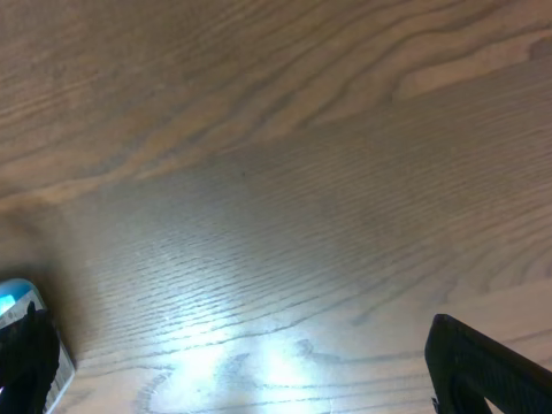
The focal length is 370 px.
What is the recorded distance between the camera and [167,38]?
0.279 metres

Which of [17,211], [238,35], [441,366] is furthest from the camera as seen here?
[17,211]

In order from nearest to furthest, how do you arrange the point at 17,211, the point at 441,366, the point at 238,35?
the point at 441,366, the point at 238,35, the point at 17,211

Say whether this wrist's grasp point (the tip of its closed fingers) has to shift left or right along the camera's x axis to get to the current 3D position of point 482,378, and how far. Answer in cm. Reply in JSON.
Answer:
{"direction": "right", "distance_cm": 5.0}

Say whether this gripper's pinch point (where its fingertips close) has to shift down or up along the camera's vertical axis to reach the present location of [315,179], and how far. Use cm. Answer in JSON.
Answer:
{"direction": "up", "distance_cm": 5.6}

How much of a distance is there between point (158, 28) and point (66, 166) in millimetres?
136

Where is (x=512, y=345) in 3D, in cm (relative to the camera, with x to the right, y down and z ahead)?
(20.7, 12.2, 34.8)

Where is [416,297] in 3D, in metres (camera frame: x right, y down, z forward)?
(0.121, 0.078, 0.334)

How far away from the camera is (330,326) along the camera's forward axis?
338 mm

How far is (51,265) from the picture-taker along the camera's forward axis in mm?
316

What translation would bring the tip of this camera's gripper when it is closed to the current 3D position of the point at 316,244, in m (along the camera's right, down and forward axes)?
(0.043, -0.003, 0.226)

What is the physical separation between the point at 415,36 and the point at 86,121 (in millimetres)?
264

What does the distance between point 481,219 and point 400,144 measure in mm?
93

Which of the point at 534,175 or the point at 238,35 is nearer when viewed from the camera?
the point at 238,35

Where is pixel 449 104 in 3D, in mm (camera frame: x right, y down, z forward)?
(132, -79, 299)

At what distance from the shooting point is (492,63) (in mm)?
293

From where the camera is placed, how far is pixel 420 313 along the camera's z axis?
33.8cm

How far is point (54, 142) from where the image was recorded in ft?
0.961

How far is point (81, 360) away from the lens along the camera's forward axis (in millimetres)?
338

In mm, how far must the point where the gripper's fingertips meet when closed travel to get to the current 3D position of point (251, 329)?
254

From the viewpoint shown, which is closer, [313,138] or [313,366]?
[313,138]

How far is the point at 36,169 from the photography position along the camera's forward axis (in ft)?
0.975

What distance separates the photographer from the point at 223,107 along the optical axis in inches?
11.51

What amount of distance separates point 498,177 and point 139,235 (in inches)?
11.74

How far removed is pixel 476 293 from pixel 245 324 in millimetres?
201

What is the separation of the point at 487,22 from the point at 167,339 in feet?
1.201
